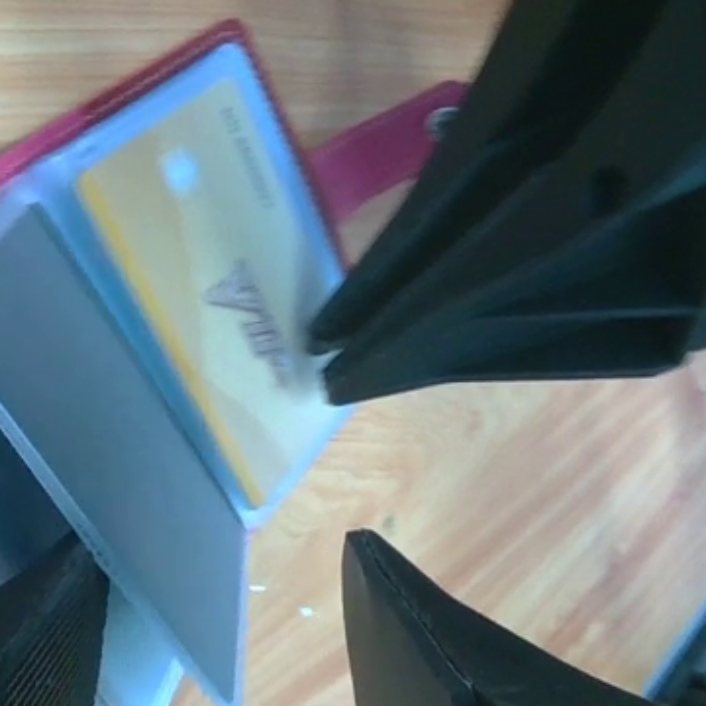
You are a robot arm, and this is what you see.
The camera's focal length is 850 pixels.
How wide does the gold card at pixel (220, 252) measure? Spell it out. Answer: Nine centimetres.
